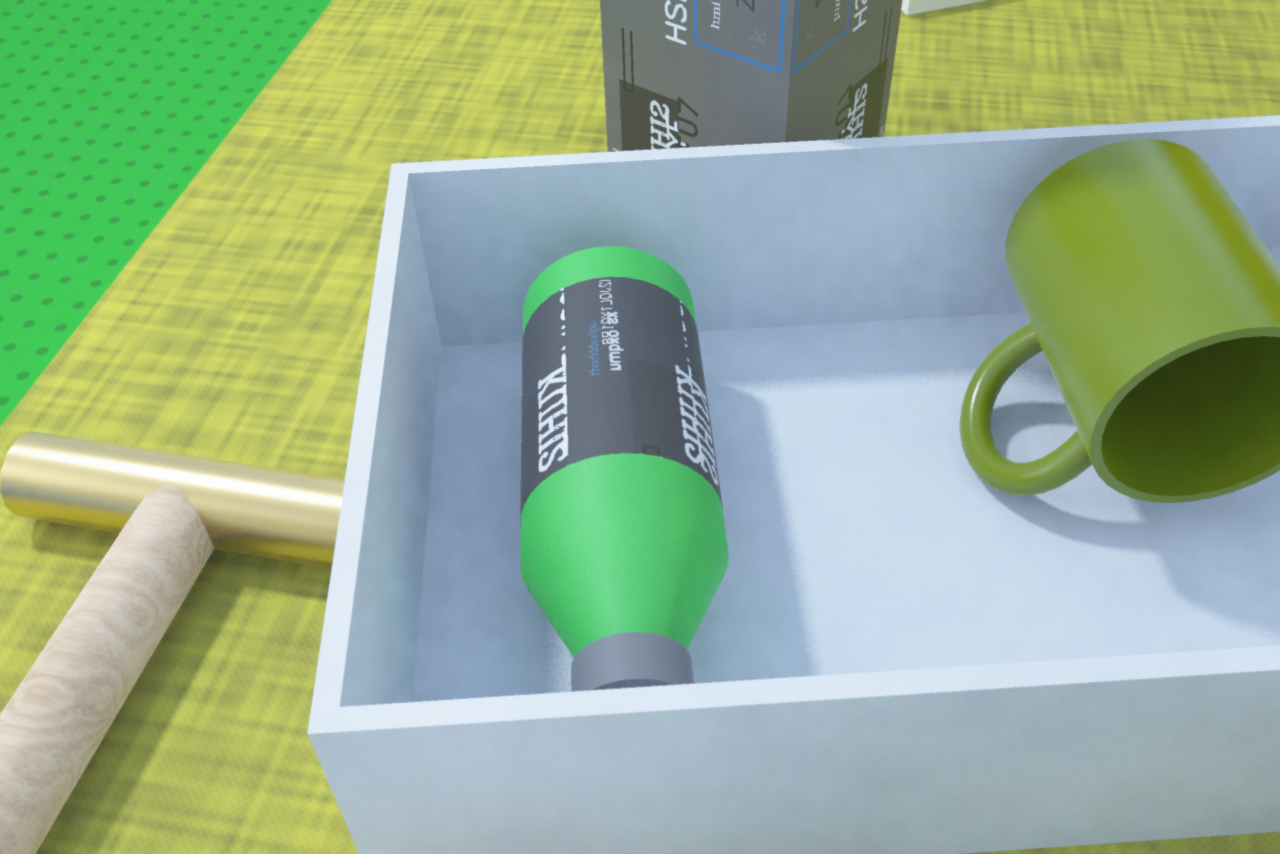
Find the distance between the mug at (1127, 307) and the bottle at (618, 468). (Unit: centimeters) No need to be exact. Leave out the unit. 14
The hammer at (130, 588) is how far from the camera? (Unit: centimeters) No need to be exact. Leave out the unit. 33
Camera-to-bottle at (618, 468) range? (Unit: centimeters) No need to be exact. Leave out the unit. 31
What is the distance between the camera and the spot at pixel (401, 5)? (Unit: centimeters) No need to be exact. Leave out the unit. 61
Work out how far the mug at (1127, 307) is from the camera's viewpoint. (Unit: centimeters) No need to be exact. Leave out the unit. 32
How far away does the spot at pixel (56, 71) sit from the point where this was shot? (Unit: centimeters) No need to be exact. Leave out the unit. 229
